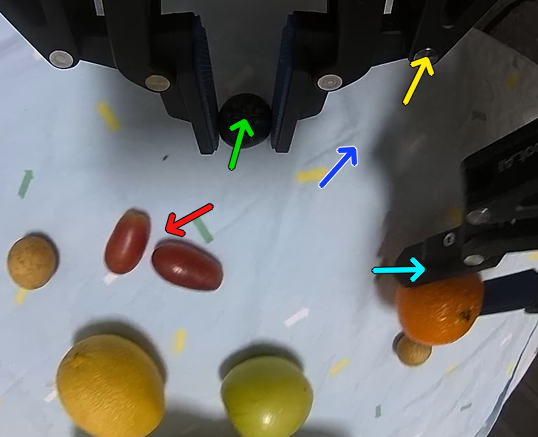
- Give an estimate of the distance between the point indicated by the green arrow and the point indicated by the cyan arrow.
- 3.6 inches
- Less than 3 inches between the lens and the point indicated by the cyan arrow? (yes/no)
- no
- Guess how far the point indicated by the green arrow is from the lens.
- 4.4 inches
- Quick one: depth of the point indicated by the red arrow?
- 5.7 inches
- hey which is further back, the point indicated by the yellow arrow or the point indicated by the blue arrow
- the point indicated by the blue arrow
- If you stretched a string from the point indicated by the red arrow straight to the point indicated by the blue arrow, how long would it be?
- 3.8 inches
